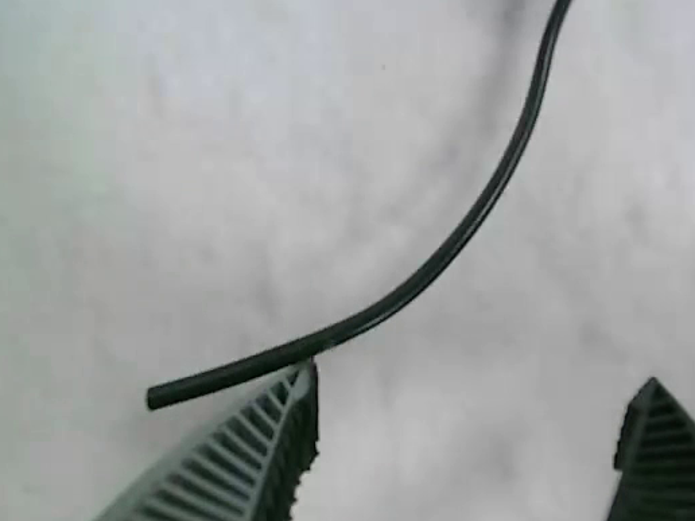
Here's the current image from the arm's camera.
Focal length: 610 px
<question>Find which of point (x=428, y=381) and point (x=187, y=470) lies farther from the camera.</question>
<answer>Point (x=428, y=381).</answer>
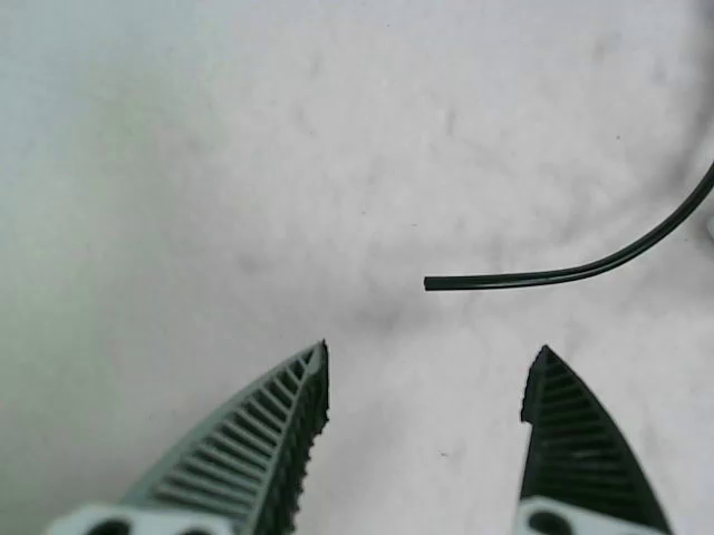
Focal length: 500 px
<question>Find which of point (x=491, y=122) and point (x=589, y=488) lies farther from the camera.</question>
<answer>Point (x=491, y=122).</answer>
